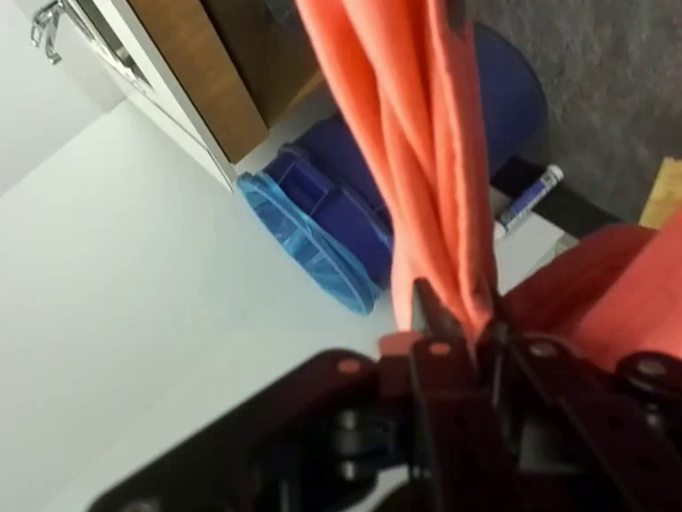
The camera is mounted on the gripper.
Q: How far does the camera sit from the point at [571, 65]?
(a) 179 cm (b) 115 cm (c) 281 cm
A: a
Q: Is the point at [635, 49] in front of the point at [186, 227], as seen from the camera?
(a) No (b) Yes
A: b
Q: Distance of the point at [204, 293] from the lens?
(a) 393 cm (b) 233 cm
A: b
Q: Estimate the camera's range to the point at [520, 246].
(a) 1109 cm (b) 658 cm (c) 390 cm (d) 231 cm
A: d
Q: Please compute the straight-line distance between the point at [175, 197] and the point at [571, 65].
(a) 138 cm (b) 86 cm (c) 353 cm (d) 220 cm
A: a
Q: Determine whether the point at [175, 197] or the point at [633, 64] is closer to the camera.
(a) the point at [633, 64] (b) the point at [175, 197]
A: a
